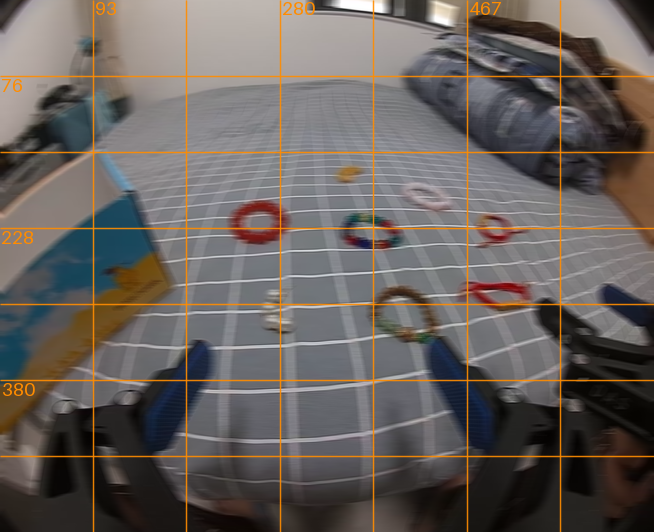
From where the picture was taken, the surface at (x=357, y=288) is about 243 mm away.
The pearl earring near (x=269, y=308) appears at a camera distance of 214 mm.
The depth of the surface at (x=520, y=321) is 213 mm.
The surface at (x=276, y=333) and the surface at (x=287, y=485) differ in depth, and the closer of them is the surface at (x=287, y=485).
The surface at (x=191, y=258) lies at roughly 264 mm from the camera.
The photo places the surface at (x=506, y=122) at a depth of 515 mm.
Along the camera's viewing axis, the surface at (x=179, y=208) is 332 mm out.
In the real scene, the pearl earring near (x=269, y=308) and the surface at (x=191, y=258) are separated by 121 mm, point to point.
